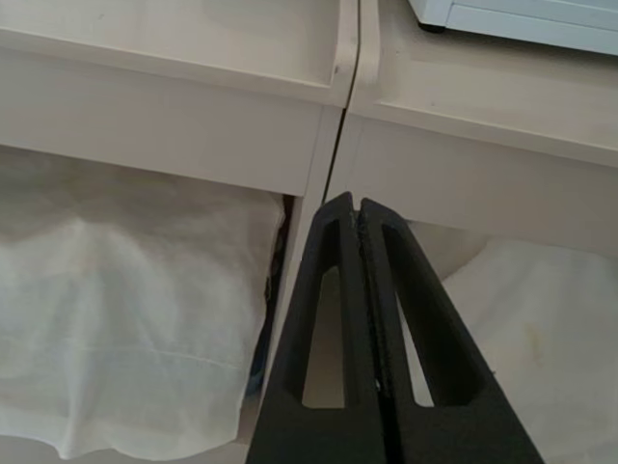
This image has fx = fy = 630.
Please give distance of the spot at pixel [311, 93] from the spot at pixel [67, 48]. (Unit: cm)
Approximately 17.6 centimetres
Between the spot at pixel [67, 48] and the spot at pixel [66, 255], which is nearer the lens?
The spot at pixel [67, 48]
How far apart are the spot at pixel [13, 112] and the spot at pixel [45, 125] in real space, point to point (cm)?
Approximately 2.5 centimetres
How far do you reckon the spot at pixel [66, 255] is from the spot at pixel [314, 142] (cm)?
Approximately 37.0 centimetres
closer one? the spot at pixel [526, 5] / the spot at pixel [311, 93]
The spot at pixel [311, 93]
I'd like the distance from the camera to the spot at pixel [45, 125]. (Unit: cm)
Approximately 49.3 centimetres
